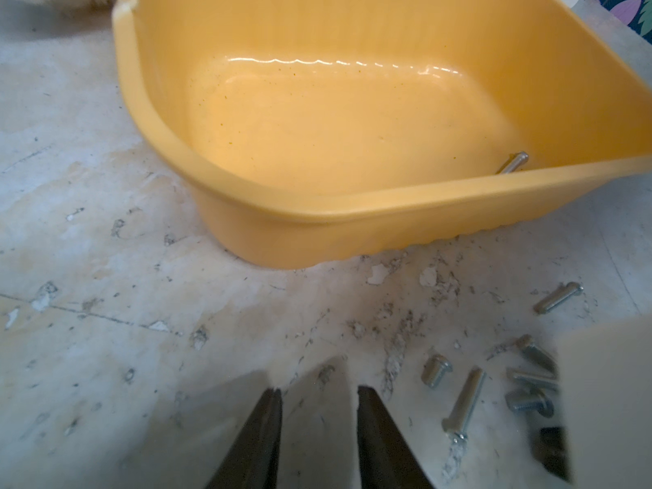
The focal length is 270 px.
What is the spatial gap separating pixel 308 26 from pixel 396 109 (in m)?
0.07

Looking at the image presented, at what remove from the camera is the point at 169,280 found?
0.12m

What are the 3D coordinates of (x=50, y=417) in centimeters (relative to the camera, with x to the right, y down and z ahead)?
(-9.2, 5.4, 9.0)

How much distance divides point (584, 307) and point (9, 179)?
11.80 inches

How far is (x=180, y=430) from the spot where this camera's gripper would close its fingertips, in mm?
52

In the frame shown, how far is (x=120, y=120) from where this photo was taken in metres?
0.14

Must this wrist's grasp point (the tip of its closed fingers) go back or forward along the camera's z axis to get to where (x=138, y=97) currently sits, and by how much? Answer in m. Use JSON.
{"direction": "back", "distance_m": 0.028}

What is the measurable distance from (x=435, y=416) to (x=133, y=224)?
15.4 centimetres

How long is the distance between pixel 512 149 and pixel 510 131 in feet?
0.05

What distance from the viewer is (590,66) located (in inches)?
6.28

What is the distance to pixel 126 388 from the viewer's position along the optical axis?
0.10 metres

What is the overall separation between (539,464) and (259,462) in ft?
0.42

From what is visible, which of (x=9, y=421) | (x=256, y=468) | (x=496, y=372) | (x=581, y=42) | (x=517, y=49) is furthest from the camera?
(x=517, y=49)

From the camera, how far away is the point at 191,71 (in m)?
0.15

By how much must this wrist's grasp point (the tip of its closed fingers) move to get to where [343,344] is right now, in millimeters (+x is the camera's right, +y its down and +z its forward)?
(8, -9, 25)

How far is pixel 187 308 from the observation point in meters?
0.11

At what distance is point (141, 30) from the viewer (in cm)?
8.5

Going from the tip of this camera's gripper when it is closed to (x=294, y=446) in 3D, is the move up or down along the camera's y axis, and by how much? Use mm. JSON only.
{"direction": "down", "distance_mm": 19}

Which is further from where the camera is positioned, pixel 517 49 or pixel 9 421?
pixel 517 49

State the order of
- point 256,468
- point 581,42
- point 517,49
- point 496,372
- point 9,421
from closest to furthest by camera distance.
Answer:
point 256,468 → point 9,421 → point 496,372 → point 581,42 → point 517,49

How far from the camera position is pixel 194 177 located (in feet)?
0.20

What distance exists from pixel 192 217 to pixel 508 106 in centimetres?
22.9

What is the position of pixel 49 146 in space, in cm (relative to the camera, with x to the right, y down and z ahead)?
(-13.2, -4.4, 12.9)

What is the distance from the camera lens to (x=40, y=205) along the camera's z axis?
0.12m

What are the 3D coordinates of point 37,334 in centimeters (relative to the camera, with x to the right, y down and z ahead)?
(-10.5, 3.0, 9.8)

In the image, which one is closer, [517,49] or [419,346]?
[419,346]

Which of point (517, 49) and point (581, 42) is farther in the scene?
point (517, 49)
